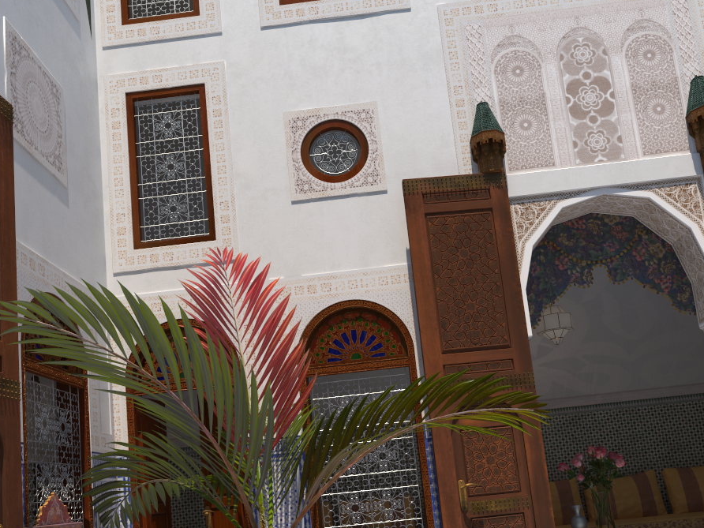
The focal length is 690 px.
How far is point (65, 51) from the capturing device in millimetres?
3956

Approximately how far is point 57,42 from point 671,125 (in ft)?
11.0

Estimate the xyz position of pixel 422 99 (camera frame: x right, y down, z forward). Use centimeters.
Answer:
(41, -93, 422)

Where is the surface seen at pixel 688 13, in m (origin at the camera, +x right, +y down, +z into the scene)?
(1.94, -1.42, 4.29)

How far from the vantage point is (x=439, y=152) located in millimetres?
4112

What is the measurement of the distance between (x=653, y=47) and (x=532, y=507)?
2.71 m

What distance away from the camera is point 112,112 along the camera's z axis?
14.1 ft

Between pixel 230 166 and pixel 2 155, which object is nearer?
pixel 2 155

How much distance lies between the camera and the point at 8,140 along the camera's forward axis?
2.87 m

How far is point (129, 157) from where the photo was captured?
422 centimetres

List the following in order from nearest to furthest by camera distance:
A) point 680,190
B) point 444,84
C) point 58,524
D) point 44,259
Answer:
point 58,524 < point 44,259 < point 680,190 < point 444,84

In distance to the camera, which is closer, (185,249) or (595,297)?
(185,249)

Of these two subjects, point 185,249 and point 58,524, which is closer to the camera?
point 58,524

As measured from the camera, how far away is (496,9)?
14.3ft

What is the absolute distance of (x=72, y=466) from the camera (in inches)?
130

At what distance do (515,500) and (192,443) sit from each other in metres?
1.73

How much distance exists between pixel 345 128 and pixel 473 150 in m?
0.75

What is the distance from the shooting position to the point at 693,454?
18.5ft

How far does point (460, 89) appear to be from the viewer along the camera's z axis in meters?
4.22

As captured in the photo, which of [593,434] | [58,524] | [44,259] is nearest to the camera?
[58,524]

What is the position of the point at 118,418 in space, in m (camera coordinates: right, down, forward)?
(-1.28, 0.84, 3.72)

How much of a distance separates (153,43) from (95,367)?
8.50 ft

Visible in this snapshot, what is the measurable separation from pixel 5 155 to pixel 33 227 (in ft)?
1.54
